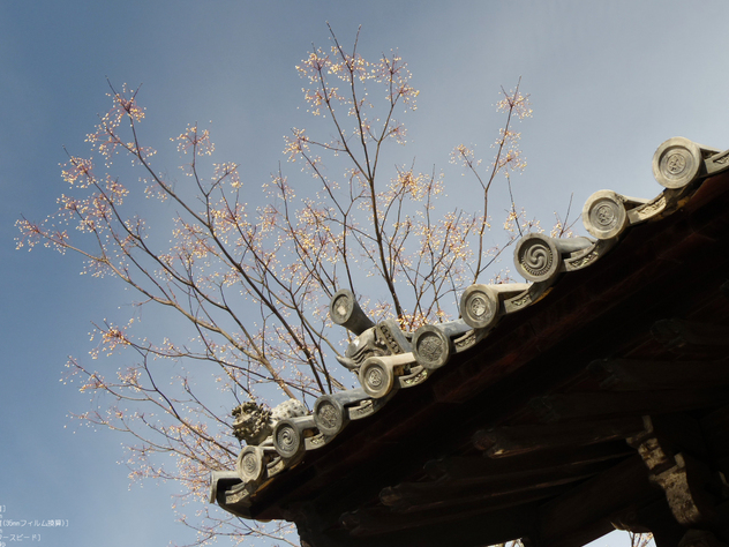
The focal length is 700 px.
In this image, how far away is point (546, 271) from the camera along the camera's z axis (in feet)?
8.12

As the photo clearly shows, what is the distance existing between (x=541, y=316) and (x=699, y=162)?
0.99 m

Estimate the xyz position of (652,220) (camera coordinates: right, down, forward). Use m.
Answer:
(0.96, -0.17, 2.31)

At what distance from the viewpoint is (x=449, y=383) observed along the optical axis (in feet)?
10.7

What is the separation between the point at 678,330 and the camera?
9.18 ft

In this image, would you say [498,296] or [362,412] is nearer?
[498,296]

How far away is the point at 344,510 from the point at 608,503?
1.60 metres

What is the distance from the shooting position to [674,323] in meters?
2.81

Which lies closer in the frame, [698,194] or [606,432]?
[698,194]

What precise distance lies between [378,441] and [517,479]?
0.84 metres

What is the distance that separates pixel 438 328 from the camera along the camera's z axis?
2.80 metres

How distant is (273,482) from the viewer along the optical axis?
3.80 metres

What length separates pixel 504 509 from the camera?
15.2 ft

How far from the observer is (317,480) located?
13.0 feet

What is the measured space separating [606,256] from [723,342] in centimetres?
84

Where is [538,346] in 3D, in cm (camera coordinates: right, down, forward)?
(76, 32, 305)

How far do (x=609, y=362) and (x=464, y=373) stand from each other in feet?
2.10

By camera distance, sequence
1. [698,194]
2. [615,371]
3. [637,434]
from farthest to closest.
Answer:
[637,434] > [615,371] > [698,194]

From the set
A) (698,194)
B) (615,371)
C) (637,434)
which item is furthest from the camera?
(637,434)

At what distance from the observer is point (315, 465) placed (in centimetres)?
389

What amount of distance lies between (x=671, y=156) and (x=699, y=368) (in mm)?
1419

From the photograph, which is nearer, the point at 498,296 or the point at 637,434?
the point at 498,296

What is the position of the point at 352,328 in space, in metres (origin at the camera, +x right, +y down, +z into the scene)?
(-0.07, 0.31, 3.99)
